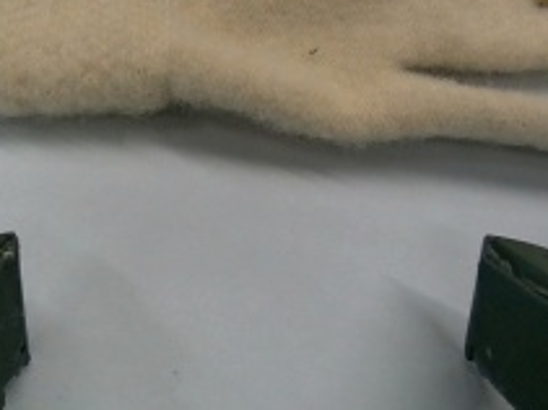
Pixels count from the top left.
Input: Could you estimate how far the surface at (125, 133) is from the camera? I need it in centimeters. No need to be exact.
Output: 12 centimeters
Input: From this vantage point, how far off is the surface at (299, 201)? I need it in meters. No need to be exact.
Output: 0.12 meters
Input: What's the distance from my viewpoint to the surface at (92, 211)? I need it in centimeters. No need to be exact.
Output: 11 centimeters
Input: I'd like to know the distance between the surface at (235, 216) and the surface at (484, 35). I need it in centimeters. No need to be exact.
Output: 7 centimeters
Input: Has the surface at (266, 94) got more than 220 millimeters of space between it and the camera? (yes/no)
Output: No
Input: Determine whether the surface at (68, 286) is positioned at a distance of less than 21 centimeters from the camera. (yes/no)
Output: Yes
